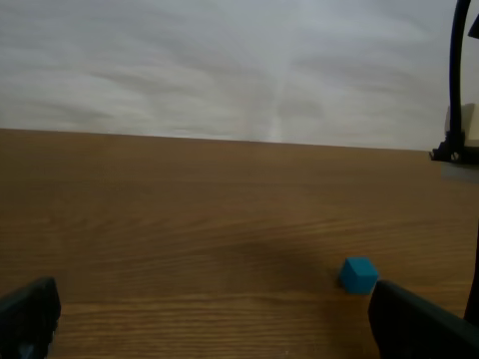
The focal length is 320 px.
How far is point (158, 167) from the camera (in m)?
0.528
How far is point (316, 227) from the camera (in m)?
0.438
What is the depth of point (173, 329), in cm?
28.1
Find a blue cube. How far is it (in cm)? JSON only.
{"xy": [358, 277], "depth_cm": 33.2}
